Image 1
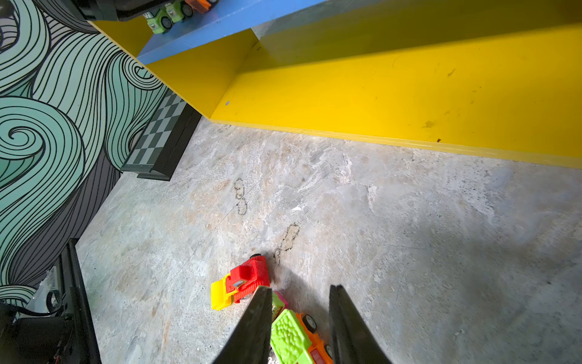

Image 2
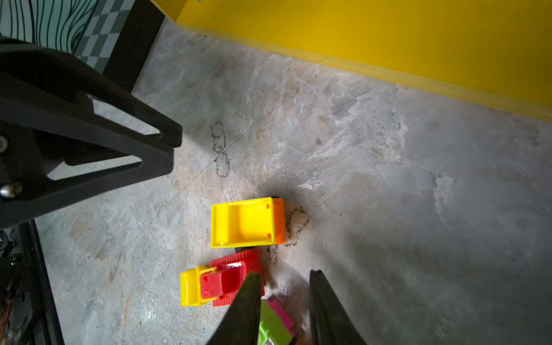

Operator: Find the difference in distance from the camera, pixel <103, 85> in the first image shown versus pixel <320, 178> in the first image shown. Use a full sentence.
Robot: The extra depth of pixel <103, 85> in the first image shown over pixel <320, 178> in the first image shown is 30.7 centimetres.
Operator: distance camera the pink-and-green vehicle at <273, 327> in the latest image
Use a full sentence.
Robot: As far as I can tell, the pink-and-green vehicle at <273, 327> in the latest image is 10.4 centimetres from the camera.
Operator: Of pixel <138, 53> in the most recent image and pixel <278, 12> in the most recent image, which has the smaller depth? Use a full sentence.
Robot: Of pixel <138, 53> in the most recent image and pixel <278, 12> in the most recent image, the shallower in depth is pixel <278, 12> in the most recent image.
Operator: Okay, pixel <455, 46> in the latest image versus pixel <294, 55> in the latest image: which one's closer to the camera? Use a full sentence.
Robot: Of pixel <455, 46> in the latest image and pixel <294, 55> in the latest image, the lower depth value goes to pixel <455, 46> in the latest image.
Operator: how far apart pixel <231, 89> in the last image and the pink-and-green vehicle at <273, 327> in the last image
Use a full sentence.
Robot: The real-world distance between pixel <231, 89> in the last image and the pink-and-green vehicle at <273, 327> in the last image is approximately 18.2 centimetres.
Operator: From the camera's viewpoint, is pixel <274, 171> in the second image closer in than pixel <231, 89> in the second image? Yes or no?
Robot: Yes.
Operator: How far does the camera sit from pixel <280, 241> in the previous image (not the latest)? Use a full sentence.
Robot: Pixel <280, 241> in the previous image (not the latest) sits 21.5 centimetres from the camera.
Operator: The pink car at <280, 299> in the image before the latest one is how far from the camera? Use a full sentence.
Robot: Measured from the camera, the pink car at <280, 299> in the image before the latest one is 17.2 centimetres away.
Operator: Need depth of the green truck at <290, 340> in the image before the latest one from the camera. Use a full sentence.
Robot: Along the camera's viewing axis, the green truck at <290, 340> in the image before the latest one is 14.5 centimetres out.
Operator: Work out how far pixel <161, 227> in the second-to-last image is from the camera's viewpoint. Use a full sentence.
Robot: The distance between the lens and pixel <161, 227> in the second-to-last image is 34.5 centimetres.
